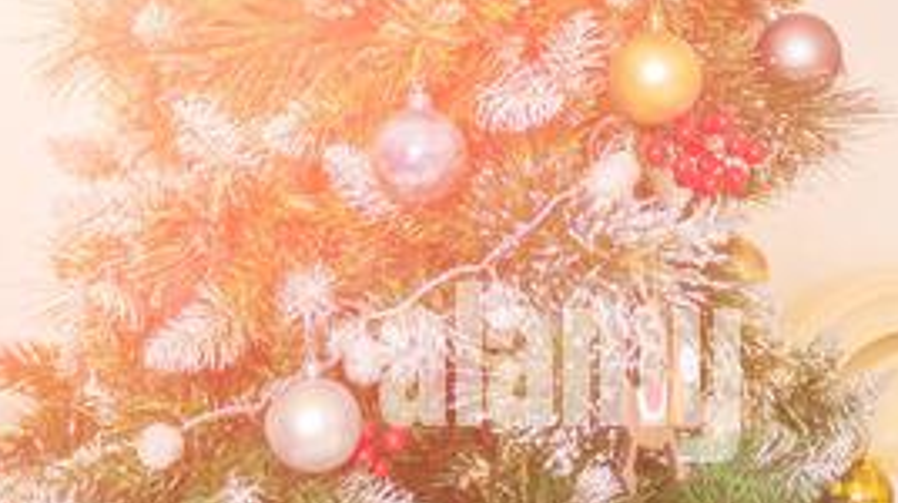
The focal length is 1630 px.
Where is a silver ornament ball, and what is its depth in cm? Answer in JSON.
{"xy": [420, 152], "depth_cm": 106.8}
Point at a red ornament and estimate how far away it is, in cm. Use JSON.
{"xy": [708, 152], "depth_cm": 111.7}
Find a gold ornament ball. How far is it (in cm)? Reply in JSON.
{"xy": [655, 78], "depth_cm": 108.1}
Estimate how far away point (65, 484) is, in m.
1.103
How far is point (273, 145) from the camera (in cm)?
111.7
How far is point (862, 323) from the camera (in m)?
1.463
